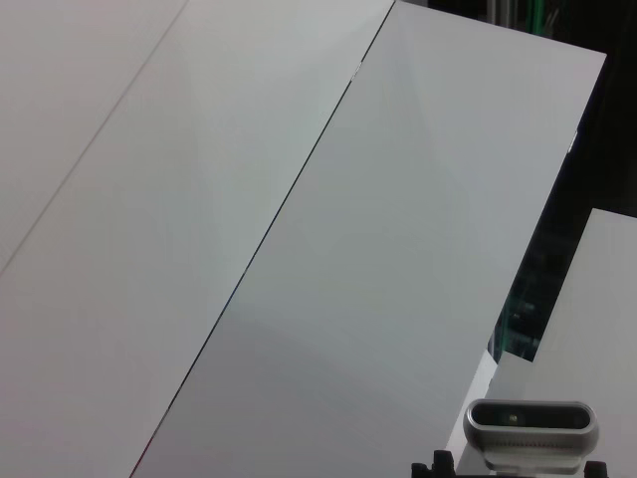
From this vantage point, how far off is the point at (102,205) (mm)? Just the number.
658
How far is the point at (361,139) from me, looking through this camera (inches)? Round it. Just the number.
40
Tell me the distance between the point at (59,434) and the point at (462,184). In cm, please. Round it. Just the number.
67
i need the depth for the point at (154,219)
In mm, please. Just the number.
733
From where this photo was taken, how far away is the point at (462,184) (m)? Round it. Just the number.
0.96
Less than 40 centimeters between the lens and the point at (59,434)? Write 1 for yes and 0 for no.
0
